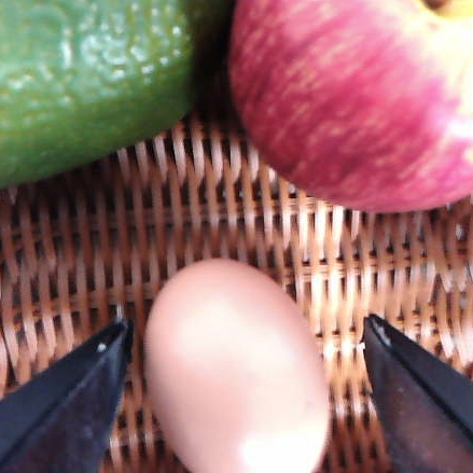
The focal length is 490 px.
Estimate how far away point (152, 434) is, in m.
0.148
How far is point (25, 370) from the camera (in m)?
0.142
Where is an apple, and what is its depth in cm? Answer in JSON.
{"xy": [397, 80], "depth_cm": 7.5}
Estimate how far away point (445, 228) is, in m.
0.148
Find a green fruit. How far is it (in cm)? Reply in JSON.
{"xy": [40, 64], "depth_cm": 8.6}
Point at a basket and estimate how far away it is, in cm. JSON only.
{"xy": [12, 274], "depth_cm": 13.8}
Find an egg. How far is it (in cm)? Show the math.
Pixel: (234, 367)
Endpoints: (144, 366), (322, 366)
Apparent size = 322 - 144 = 178 px
True size ≈ 4.3 cm
Depth = focal length * true size / apparent size = 490 * 4.3 / 178 = 11.8 cm
